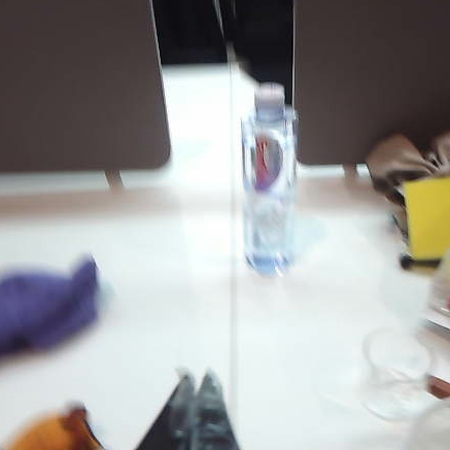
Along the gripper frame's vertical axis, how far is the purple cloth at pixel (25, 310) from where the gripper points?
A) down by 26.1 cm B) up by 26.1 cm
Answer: A
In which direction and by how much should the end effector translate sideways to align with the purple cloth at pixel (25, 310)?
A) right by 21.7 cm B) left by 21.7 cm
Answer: B
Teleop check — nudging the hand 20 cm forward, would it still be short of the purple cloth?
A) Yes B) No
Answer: A
